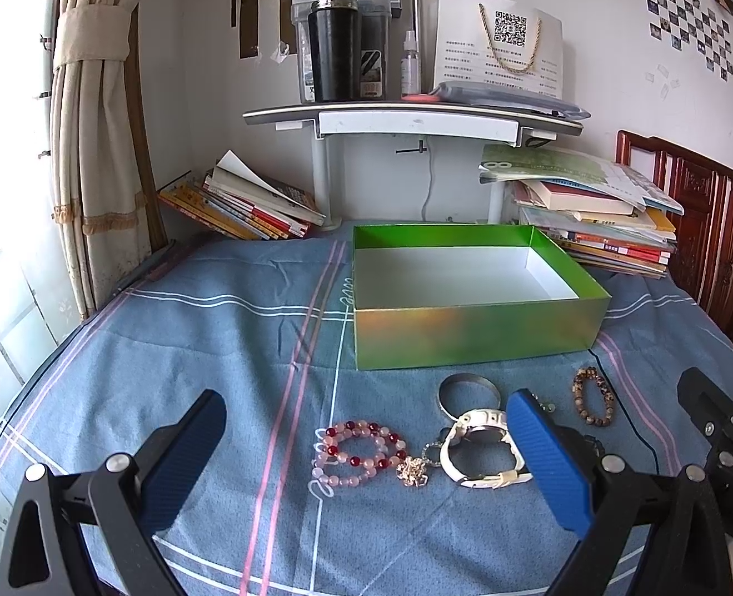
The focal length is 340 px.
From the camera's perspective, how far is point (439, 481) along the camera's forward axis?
22.7cm

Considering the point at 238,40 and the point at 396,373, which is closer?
the point at 396,373

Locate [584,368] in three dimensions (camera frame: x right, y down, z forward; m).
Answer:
(0.234, 0.076, 0.308)

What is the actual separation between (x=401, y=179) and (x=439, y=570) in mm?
674

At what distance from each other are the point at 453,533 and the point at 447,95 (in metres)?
0.490

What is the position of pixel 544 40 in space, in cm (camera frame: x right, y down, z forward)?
(30.9, -44.4, 40.3)

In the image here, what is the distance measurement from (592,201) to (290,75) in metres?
0.602

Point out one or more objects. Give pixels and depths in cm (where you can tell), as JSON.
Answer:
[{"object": "gold flower charm", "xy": [413, 472], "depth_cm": 23.1}, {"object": "blue checked cloth", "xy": [232, 364], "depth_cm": 33.8}, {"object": "empty green box", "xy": [476, 331], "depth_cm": 30.9}, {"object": "brown bead bracelet", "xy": [594, 404]}, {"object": "curtain", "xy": [93, 136], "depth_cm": 33.4}, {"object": "white shelf", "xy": [409, 119], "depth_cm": 36.4}]

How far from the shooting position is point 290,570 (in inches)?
6.56

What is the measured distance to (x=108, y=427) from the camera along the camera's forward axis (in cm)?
24.9

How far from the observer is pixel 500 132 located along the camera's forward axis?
359mm

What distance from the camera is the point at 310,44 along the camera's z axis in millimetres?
370

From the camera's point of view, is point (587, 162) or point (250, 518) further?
point (587, 162)

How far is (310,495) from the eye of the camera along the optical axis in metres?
0.219

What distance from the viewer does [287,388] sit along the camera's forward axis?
31.3 cm

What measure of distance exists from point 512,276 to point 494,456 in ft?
1.007

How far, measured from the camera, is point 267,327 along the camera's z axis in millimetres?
396

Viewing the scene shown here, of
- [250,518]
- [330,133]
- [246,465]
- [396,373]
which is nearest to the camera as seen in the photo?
[250,518]
